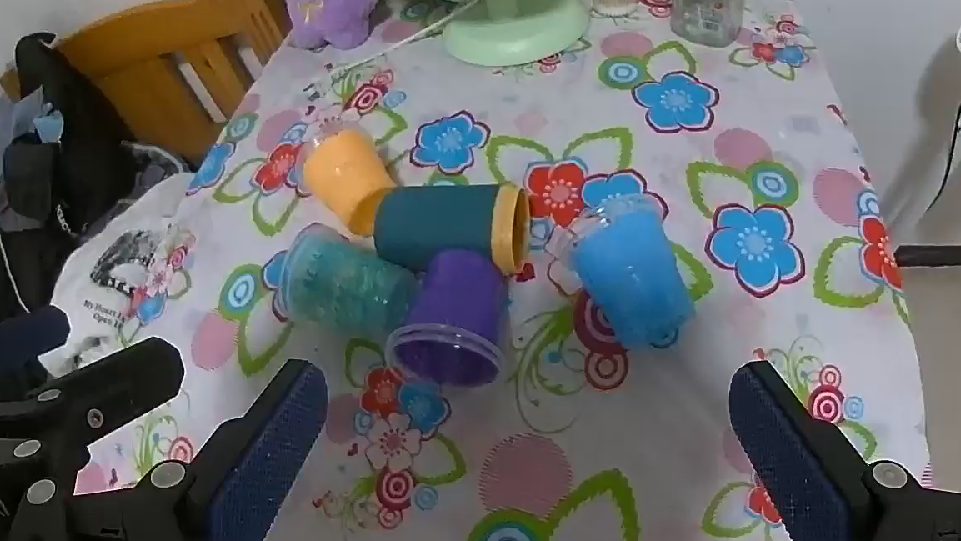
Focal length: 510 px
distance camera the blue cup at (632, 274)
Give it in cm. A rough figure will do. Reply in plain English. The blue cup at (632, 274) has a depth from the camera of 31 cm.
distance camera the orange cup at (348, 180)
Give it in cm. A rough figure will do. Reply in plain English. The orange cup at (348, 180) has a depth from the camera of 39 cm.
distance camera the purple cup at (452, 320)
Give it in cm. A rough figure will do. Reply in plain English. The purple cup at (452, 320) has a depth from the camera of 29 cm.
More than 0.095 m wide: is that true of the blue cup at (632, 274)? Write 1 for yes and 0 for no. 0
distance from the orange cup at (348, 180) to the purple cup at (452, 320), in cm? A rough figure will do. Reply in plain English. The orange cup at (348, 180) and the purple cup at (452, 320) are 17 cm apart.
